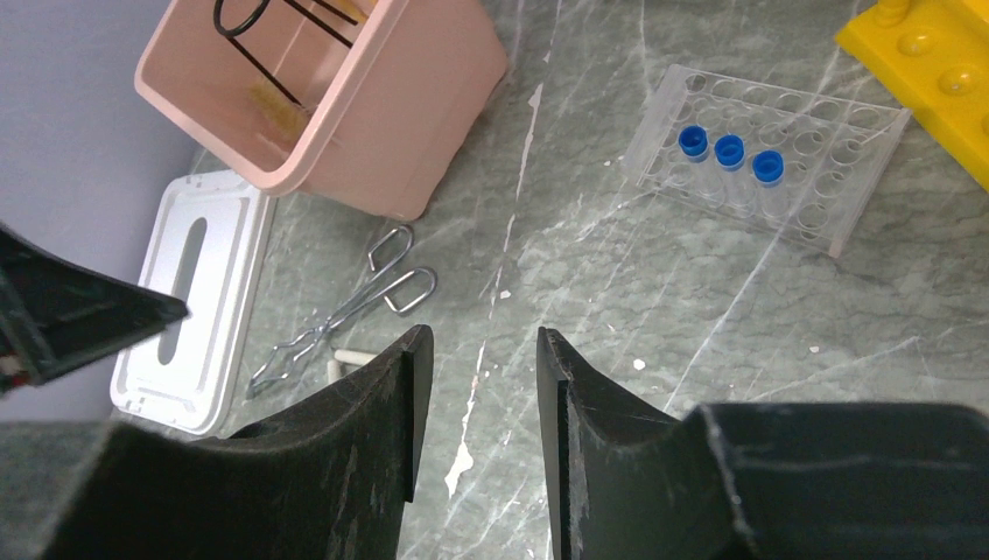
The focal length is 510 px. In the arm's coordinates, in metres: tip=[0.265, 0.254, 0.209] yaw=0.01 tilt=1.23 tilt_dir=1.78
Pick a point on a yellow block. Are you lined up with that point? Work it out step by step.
Yellow block: pixel (933, 70)
Spot straight below the gripper: (650, 392)
Gap right in the image: about 0.171 m
Gap up in the image: about 0.162 m
Image right, in the arm's axes = (cos(yaw), sin(yaw)) = (cos(0.01), sin(0.01)) = (1.000, 0.010)
Image up, in the arm's axes = (-sin(yaw), cos(yaw)) = (-0.010, 1.000)
Move = gap right * image right + gap up * image up = 0.171 * (1.000, 0.010) + 0.162 * (-0.010, 1.000) = (0.169, 0.164) m
Goal = tip + move = (0.265, 0.254) + (0.169, 0.164) = (0.434, 0.418) m
Length of the move = sqrt(0.169^2 + 0.164^2) = 0.235 m
Lined up (within 0.02 m)? 0.235 >= 0.02, so no
